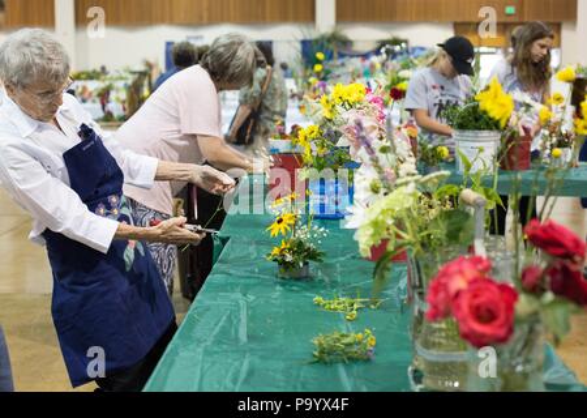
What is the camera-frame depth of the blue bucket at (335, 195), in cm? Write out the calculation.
Edge pixels: (309, 198), (352, 198)
True span across the line of sight ≈ 15.5 cm
Span in the image = 352 - 309 = 43 px
Focal length ≈ 1070 px
Depth = focal length · true span / span in the image = 1070 · 15.5 / 43 = 385.7 cm
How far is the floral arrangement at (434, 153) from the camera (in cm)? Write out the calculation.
Edge pixels: (417, 153), (450, 153)
True span across the line of sight ≈ 14.2 cm
Span in the image = 450 - 417 = 33 px
Depth = focal length · true span / span in the image = 1070 · 14.2 / 33 = 460.4 cm
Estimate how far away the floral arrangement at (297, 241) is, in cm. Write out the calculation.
Edge pixels: (292, 194), (292, 278)
True span across the line of sight ≈ 23.1 cm
Span in the image = 278 - 194 = 84 px
Depth = focal length · true span / span in the image = 1070 · 23.1 / 84 = 294.2 cm
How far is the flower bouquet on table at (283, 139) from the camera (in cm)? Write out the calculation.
Edge pixels: (268, 147), (298, 147)
True span across the line of sight ≈ 14.3 cm
Span in the image = 298 - 268 = 30 px
Depth = focal length · true span / span in the image = 1070 · 14.3 / 30 = 510.0 cm
